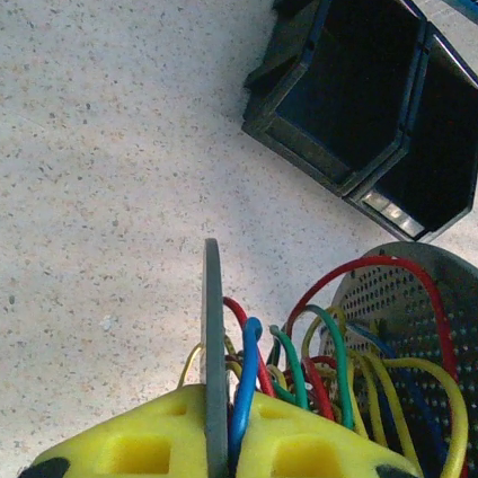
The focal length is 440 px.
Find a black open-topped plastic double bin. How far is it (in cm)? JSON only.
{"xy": [348, 83], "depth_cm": 44.4}
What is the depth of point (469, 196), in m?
0.424
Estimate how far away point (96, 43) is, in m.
0.313
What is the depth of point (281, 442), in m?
0.069
